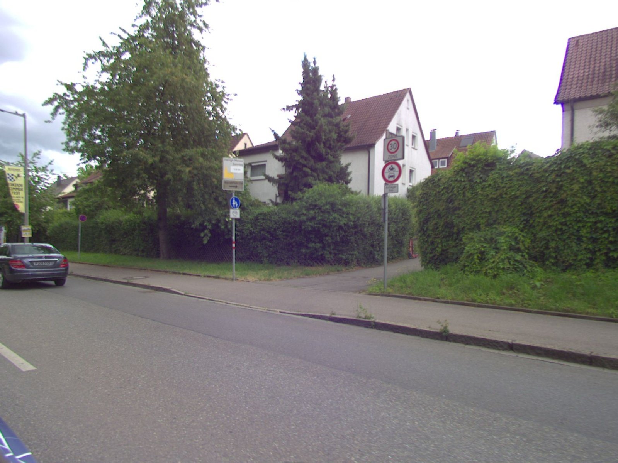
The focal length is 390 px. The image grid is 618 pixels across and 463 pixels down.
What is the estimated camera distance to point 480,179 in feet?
36.5

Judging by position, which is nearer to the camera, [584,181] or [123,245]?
[584,181]

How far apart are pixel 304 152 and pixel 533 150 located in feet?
30.8

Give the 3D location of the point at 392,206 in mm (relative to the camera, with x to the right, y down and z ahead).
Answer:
(4172, -1214, 19403)

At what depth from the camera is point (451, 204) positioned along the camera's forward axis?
1182 centimetres

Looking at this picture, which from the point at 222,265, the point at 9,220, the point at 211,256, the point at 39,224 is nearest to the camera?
the point at 222,265

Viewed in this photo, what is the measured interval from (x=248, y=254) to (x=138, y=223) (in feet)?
34.7

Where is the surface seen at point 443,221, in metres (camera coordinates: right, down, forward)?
(4.25, -0.31, 12.37)

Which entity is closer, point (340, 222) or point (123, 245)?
point (340, 222)

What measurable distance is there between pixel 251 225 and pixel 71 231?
2343 centimetres

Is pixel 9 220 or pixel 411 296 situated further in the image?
pixel 9 220

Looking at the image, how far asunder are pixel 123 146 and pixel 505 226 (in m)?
15.1

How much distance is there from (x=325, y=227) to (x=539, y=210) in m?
8.17

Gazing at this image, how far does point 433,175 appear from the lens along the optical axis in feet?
42.7

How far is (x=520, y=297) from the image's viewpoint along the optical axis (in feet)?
26.9

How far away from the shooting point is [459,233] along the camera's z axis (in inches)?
460

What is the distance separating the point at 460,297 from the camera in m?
8.76

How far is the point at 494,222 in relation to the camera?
10.7m

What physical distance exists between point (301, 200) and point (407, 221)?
667cm

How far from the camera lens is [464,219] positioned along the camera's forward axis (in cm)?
1141

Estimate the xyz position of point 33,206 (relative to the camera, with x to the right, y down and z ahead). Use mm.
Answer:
(-26164, -2280, 35793)

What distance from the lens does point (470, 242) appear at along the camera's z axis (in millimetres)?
10786

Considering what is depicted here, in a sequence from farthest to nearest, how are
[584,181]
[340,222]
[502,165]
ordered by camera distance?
[340,222] > [502,165] > [584,181]
